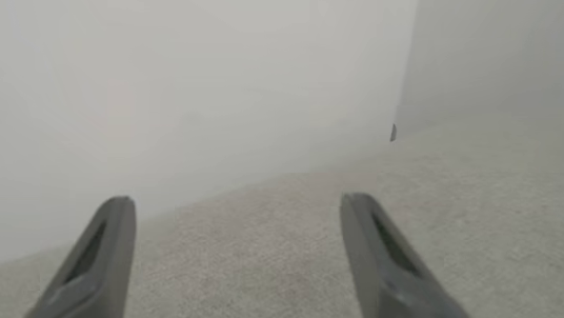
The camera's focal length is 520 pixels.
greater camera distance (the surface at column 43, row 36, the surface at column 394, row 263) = surface at column 43, row 36
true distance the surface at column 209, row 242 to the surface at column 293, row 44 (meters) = 0.281
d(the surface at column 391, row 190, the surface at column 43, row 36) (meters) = 0.274
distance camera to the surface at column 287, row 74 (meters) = 0.546
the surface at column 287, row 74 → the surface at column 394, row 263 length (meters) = 0.472
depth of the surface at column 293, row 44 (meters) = 0.534
